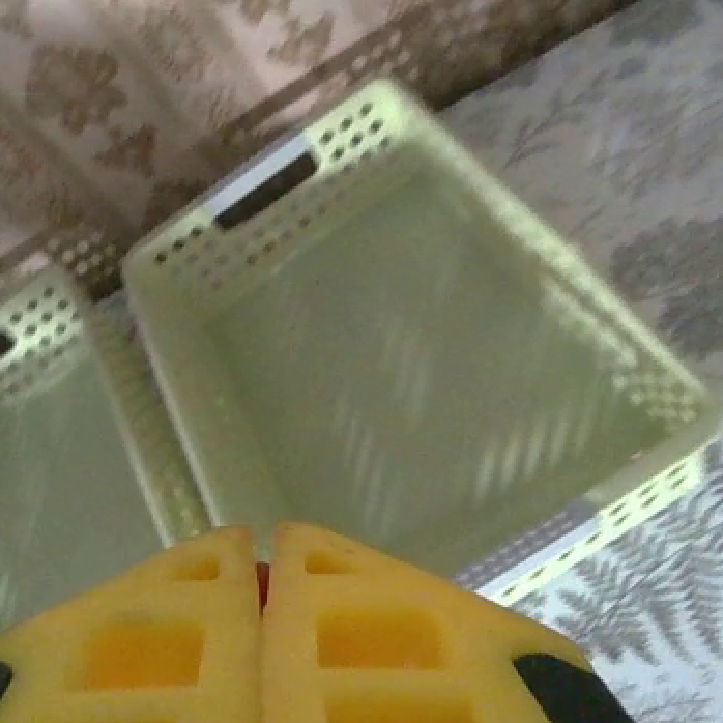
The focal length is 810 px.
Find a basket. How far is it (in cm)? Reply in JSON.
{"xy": [394, 365], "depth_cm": 47.7}
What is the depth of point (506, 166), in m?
0.52
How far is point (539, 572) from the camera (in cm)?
36.1
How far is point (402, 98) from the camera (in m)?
0.48
